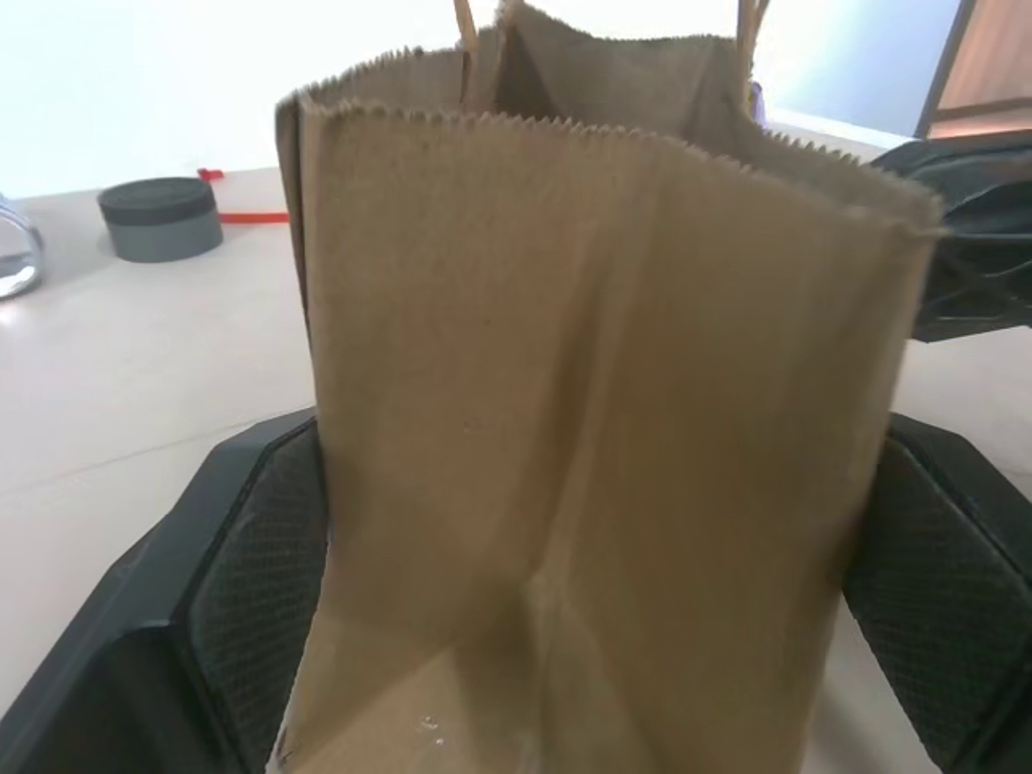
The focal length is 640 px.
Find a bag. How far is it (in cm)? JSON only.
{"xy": [610, 315], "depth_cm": 8.3}
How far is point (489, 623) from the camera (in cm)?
11.1
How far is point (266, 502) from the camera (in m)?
0.068
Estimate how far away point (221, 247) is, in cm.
41.7
